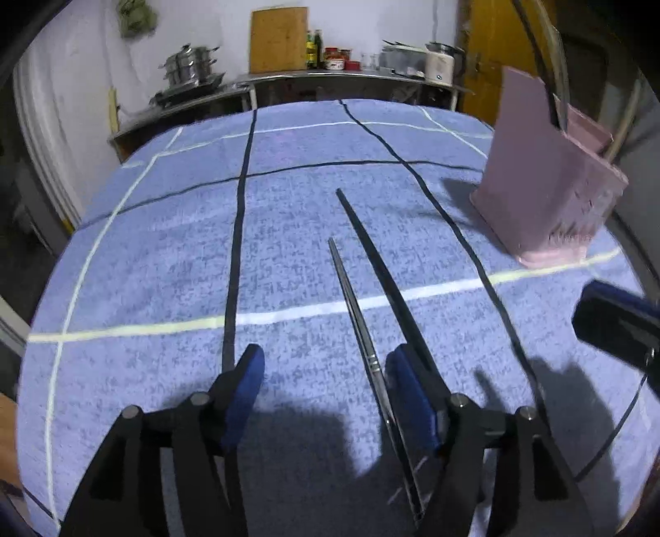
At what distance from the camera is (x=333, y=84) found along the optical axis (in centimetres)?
110.8

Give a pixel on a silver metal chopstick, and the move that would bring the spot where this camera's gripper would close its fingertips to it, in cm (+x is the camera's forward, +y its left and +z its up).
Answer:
(351, 298), offset (1.0, -1.4, 2.7)

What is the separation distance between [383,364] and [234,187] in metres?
0.197

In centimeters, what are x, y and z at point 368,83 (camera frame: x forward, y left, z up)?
(112.0, -24.3, 115.7)

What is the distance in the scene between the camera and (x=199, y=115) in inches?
35.15

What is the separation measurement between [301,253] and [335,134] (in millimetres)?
223

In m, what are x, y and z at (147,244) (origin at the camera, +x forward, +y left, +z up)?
(0.171, 0.148, 0.033)

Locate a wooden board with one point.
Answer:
(278, 39)

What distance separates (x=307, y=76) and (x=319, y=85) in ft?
1.245

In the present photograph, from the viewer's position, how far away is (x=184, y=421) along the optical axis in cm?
6.1

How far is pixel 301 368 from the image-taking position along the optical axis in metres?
0.117

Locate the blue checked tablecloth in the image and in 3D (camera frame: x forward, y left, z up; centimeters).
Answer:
[164, 256], at (16.2, 12.1, 2.0)

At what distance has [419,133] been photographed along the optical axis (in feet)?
1.032

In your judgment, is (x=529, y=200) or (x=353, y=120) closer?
(x=529, y=200)

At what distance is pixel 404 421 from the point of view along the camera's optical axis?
0.099 m

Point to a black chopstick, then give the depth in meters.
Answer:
(380, 269), 0.153 meters

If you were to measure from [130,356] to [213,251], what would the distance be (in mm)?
91

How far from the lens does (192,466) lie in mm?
45

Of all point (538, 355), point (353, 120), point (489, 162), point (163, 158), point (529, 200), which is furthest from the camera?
point (353, 120)

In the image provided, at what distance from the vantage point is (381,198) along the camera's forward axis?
0.198 m

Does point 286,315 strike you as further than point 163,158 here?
No
